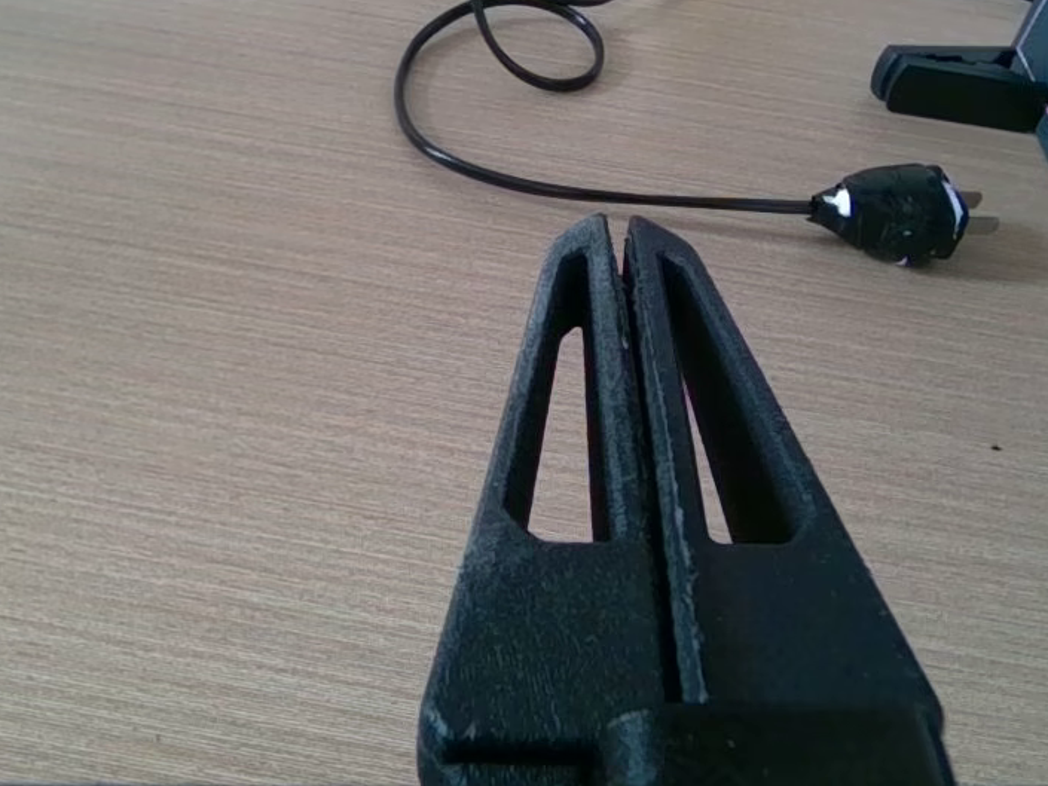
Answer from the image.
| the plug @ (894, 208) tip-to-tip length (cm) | 5 |
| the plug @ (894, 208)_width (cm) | 3 |
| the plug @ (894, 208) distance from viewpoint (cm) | 31 |
